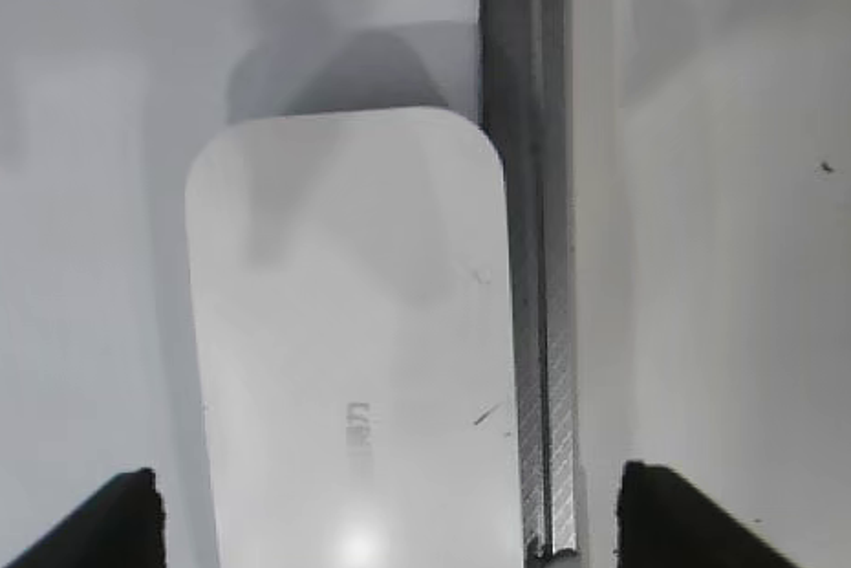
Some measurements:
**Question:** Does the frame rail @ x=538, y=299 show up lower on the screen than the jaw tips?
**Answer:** no

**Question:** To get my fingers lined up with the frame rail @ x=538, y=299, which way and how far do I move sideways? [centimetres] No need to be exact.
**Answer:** right by 4

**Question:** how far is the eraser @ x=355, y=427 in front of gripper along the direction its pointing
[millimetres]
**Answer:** 54

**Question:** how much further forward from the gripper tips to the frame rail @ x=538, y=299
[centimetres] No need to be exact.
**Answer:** 9

